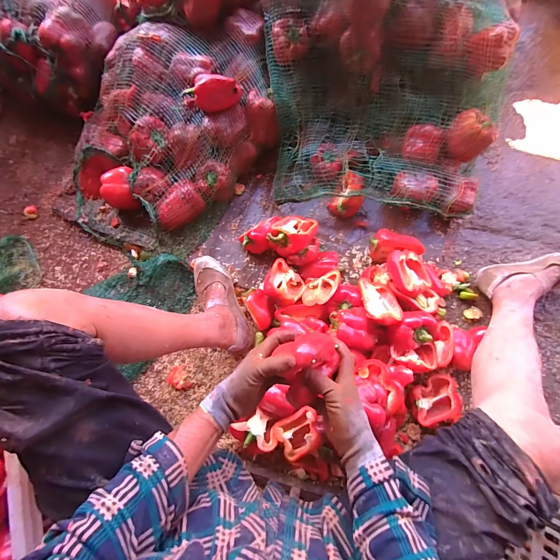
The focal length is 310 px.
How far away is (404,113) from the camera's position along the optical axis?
0.699m

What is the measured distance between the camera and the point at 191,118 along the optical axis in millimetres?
730

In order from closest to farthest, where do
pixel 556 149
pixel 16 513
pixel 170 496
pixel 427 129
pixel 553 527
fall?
1. pixel 170 496
2. pixel 16 513
3. pixel 553 527
4. pixel 427 129
5. pixel 556 149

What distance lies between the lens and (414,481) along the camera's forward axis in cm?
38.5

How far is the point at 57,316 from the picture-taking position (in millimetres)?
375

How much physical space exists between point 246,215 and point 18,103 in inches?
31.57

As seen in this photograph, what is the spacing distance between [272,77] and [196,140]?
23.1cm

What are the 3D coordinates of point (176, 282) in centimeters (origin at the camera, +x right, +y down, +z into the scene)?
(-26.5, 0.6, 79.3)

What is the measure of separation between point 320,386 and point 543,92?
1142 millimetres

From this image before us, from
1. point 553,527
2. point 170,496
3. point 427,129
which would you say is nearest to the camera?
point 170,496

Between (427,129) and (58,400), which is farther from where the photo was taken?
(427,129)

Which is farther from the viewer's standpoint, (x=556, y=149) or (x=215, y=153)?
(x=556, y=149)

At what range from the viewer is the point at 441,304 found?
744 mm

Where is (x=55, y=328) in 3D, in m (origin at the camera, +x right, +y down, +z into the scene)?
(-0.255, 0.056, 0.351)

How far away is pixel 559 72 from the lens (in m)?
0.963

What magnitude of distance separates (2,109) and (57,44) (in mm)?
388

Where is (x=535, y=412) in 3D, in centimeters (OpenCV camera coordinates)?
(36.2, 18.7, 43.6)

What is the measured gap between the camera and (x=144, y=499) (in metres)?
0.317

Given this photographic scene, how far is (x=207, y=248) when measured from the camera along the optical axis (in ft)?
2.589

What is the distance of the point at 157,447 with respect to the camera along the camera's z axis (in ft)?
1.182

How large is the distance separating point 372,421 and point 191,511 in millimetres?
305

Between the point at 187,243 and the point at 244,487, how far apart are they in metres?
0.571

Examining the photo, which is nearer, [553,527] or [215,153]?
[553,527]
